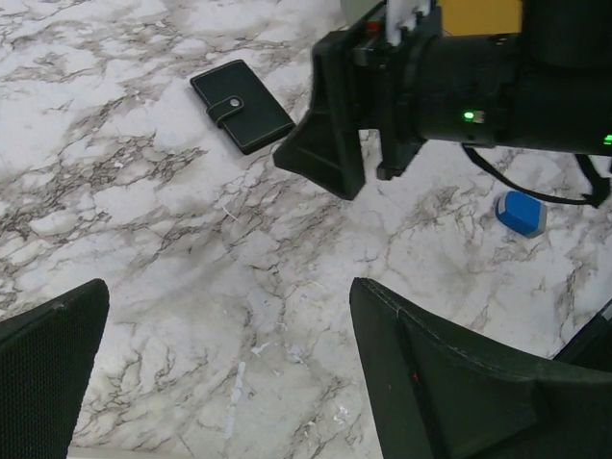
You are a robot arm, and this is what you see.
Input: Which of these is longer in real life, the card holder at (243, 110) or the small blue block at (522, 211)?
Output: card holder
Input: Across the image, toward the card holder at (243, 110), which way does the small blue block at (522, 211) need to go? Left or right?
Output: left
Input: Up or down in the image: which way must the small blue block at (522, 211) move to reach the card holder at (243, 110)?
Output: up
